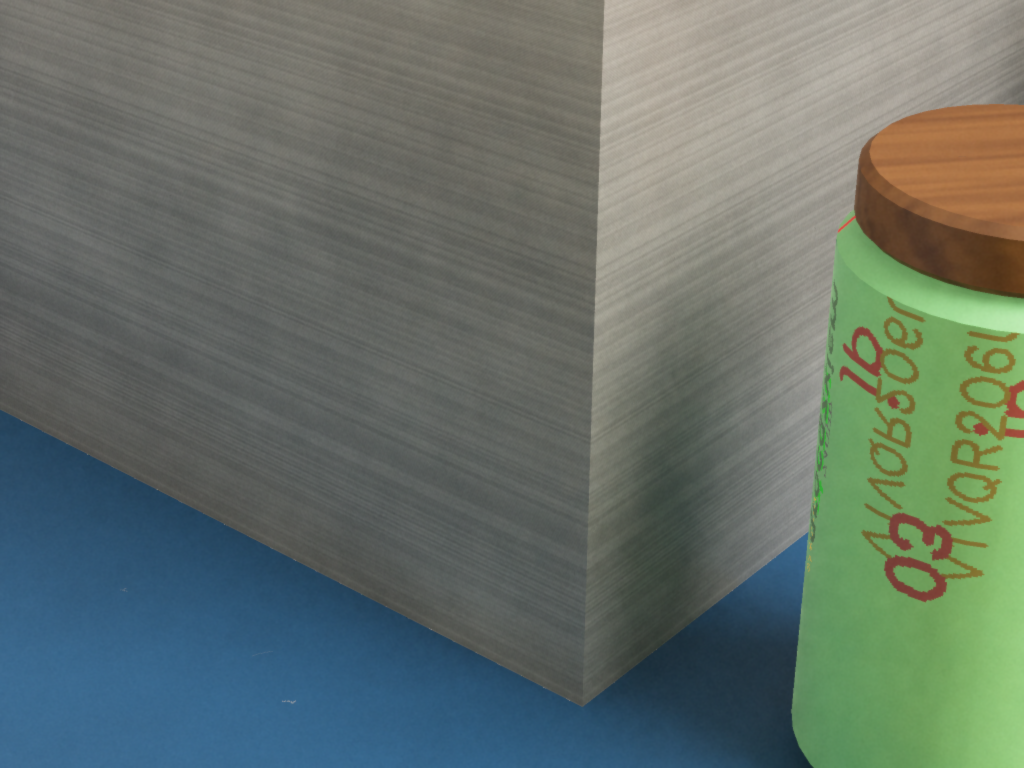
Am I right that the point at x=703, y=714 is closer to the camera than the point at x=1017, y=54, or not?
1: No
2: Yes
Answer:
2
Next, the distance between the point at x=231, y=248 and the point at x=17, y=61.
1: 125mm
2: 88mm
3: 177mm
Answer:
2
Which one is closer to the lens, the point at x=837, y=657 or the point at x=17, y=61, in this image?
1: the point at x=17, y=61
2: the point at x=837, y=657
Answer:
2
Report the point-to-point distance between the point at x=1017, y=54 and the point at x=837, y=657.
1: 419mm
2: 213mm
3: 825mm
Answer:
2
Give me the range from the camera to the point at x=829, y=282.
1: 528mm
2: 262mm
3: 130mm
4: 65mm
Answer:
1
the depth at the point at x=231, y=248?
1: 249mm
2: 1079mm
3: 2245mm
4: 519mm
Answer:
4
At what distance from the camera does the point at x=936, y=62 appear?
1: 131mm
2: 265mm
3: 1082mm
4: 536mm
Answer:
4
